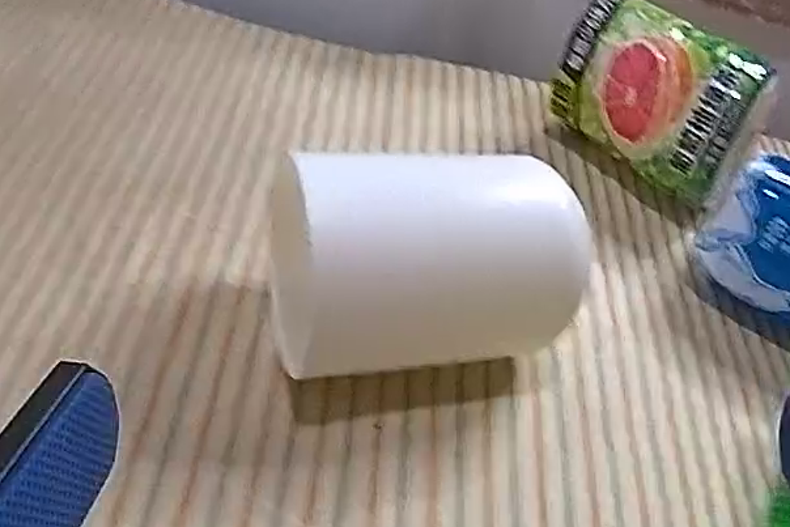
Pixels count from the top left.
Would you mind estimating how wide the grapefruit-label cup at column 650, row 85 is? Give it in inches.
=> roughly 3.9 in
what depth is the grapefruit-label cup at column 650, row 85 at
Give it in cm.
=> roughly 37.1 cm
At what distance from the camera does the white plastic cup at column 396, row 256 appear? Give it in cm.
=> roughly 23.3 cm
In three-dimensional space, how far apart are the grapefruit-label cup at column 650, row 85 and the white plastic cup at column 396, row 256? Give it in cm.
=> roughly 18.8 cm
